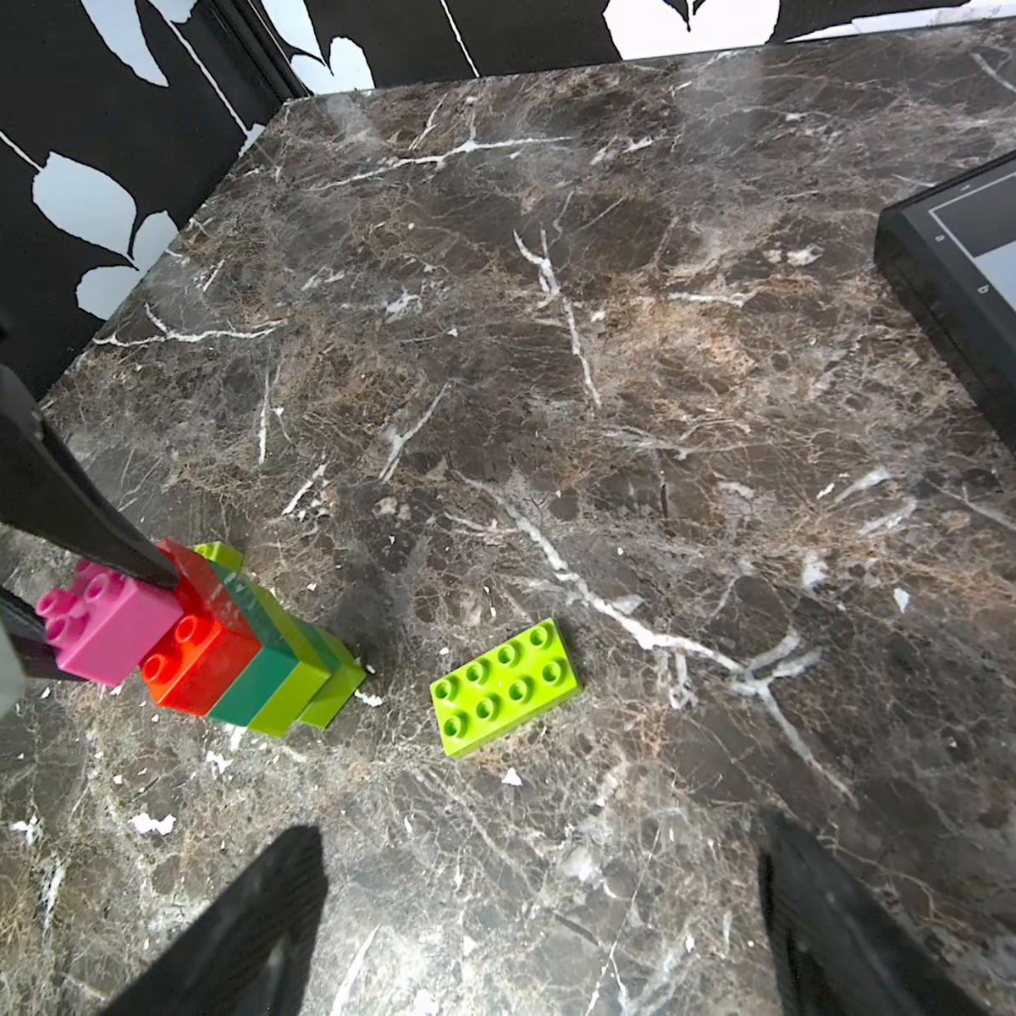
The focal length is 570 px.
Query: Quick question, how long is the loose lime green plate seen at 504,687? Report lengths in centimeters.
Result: 6.4
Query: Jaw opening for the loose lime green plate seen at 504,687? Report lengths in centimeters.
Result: 3.3
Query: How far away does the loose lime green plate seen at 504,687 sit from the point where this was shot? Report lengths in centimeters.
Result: 24.5
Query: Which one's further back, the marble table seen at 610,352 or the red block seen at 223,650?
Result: marble table
